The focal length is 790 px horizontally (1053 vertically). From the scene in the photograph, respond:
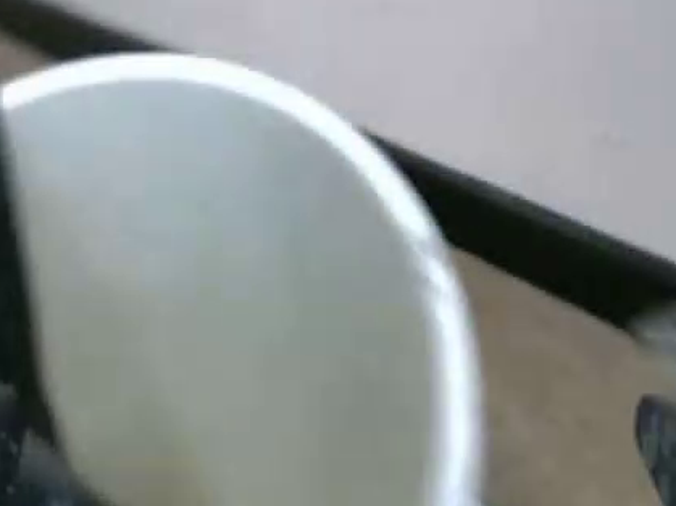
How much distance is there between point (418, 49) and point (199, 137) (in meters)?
0.278

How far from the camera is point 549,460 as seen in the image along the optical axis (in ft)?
1.793

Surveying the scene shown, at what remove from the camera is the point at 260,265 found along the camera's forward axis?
0.355 m

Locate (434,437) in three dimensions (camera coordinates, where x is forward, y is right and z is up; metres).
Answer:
(0.269, 0.033, -0.048)

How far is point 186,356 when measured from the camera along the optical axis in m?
0.384

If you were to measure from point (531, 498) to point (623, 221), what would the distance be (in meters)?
0.159

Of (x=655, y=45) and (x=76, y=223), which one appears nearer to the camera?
(x=76, y=223)

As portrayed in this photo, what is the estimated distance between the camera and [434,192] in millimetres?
641

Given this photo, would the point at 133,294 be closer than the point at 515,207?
Yes

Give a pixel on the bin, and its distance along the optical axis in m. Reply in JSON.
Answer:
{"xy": [226, 321], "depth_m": 0.372}

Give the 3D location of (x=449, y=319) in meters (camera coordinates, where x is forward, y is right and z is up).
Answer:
(0.279, 0.038, -0.018)

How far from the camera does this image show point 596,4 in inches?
19.51

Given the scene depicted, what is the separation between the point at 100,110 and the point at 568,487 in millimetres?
364

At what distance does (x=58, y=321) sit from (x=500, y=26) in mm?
323

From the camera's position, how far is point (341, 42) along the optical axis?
2.035 ft

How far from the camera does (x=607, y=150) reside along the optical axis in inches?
21.38

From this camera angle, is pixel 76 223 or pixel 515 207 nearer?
pixel 76 223

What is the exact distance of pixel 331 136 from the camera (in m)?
0.315
